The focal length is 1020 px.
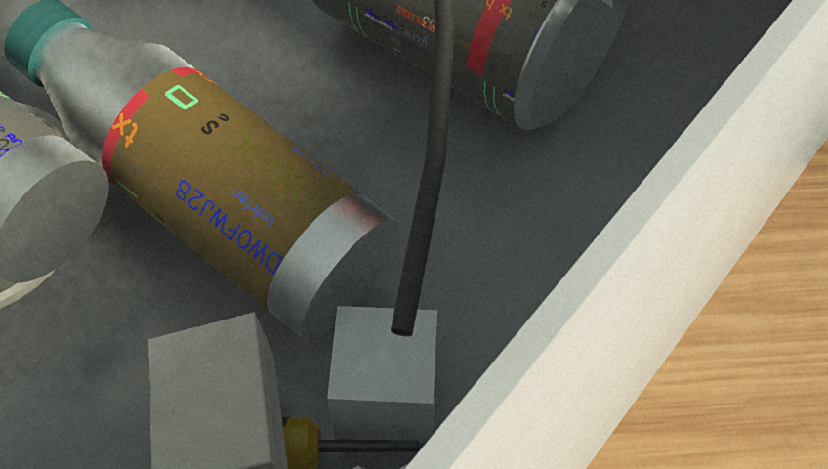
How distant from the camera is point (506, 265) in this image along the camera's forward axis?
1.237ft

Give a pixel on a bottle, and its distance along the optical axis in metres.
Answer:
(208, 168), 0.331 metres

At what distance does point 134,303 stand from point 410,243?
141 mm

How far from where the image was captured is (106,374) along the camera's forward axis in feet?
1.16

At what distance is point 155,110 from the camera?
13.36 inches

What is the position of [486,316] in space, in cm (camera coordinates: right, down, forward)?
(2.6, 2.9, 36.6)

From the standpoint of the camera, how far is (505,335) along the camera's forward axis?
0.36 meters

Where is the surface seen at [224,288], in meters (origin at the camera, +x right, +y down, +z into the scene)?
(-0.069, 0.020, 0.373)

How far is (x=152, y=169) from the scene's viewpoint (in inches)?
13.29

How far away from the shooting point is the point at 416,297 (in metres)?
0.27

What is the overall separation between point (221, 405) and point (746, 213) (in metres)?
0.17

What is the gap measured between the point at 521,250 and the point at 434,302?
39 millimetres

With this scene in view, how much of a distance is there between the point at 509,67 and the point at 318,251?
0.329ft

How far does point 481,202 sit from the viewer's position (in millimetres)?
392

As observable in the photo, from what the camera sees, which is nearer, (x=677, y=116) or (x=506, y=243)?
(x=506, y=243)

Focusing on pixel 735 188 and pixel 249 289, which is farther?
pixel 249 289

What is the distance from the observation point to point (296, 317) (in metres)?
0.33

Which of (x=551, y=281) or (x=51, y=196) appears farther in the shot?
(x=551, y=281)
